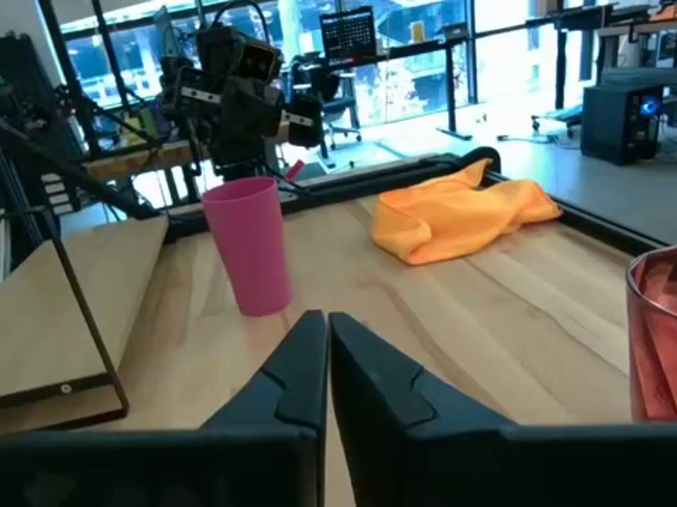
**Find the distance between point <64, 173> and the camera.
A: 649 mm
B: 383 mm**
A

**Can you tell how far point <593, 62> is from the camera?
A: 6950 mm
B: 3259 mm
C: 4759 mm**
C

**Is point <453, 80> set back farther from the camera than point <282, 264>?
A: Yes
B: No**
A

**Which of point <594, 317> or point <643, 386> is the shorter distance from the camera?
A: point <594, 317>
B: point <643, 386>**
B

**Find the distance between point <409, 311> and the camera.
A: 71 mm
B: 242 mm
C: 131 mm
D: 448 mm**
D

